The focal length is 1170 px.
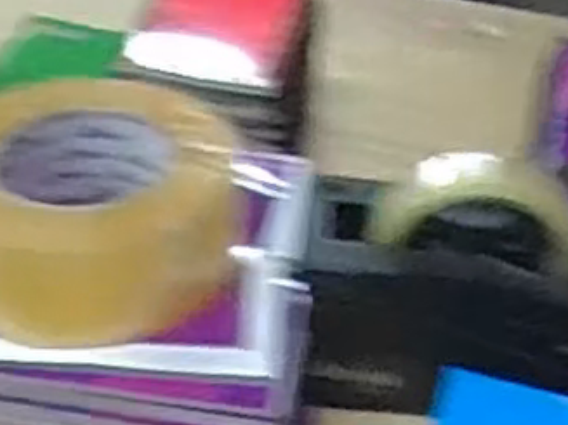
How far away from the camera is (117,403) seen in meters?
0.48

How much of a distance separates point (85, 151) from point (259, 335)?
125 millimetres

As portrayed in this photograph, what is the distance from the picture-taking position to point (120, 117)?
53.1 centimetres

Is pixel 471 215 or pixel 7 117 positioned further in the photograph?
pixel 471 215

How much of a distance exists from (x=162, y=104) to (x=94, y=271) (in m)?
0.10

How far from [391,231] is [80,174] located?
5.88 inches

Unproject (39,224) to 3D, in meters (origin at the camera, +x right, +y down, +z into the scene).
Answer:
(-0.100, 0.005, 0.479)

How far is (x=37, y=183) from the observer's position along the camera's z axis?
534mm

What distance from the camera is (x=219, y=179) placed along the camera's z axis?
0.50 metres

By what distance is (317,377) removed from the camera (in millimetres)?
571

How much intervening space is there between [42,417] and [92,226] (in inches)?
3.41

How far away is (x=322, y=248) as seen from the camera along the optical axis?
550mm

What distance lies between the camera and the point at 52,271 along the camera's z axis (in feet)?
1.56

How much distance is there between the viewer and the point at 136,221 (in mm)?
482

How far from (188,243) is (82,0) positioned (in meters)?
0.56

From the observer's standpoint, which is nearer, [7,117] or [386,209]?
[7,117]

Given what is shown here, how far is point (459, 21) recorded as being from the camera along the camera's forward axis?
0.94m

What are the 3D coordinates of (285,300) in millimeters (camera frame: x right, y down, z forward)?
(1, 39, 507)

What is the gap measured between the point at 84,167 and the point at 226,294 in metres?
0.10

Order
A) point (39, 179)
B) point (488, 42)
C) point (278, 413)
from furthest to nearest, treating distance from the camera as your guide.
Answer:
1. point (488, 42)
2. point (39, 179)
3. point (278, 413)

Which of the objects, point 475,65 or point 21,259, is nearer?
point 21,259

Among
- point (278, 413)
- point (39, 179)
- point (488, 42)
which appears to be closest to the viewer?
point (278, 413)

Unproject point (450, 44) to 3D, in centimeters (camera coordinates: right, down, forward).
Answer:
(13.4, -13.5, 95.0)
